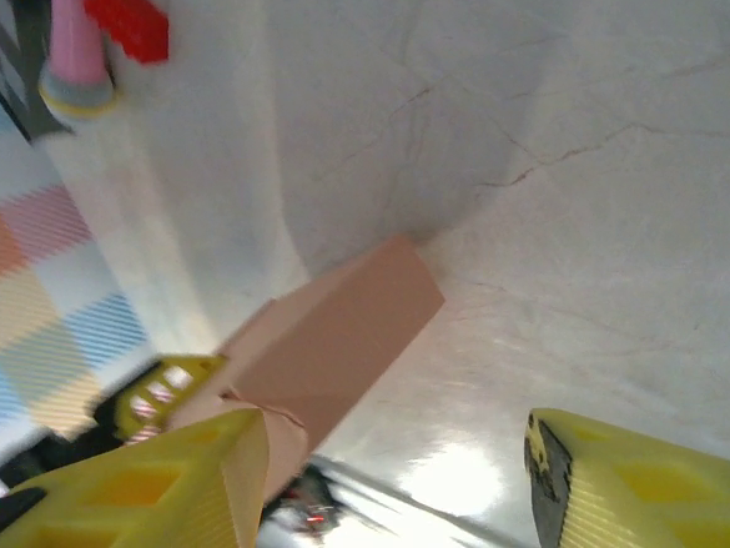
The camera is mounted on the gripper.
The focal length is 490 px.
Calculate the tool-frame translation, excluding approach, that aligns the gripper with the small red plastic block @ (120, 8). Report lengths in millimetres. The in-plane displacement from the gripper axis to the small red plastic block @ (120, 8) amounts to 171 mm left and 74 mm up.
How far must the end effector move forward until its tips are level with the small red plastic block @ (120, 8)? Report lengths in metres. Ignoring sideways offset, the small red plastic block @ (120, 8) is ahead of the fingertips along the approach axis by 0.27 m.
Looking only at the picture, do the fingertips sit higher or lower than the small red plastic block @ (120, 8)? In the picture, the fingertips appear lower than the small red plastic block @ (120, 8).
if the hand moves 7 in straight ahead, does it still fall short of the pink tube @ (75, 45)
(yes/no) yes
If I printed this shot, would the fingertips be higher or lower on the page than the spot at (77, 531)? In the shot, the fingertips appear higher than the spot at (77, 531).
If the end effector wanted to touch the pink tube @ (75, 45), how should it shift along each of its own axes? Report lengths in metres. In the end effector's own frame, reaching the pink tube @ (75, 45) takes a move of 0.23 m left, 0.05 m up and 0.31 m forward.
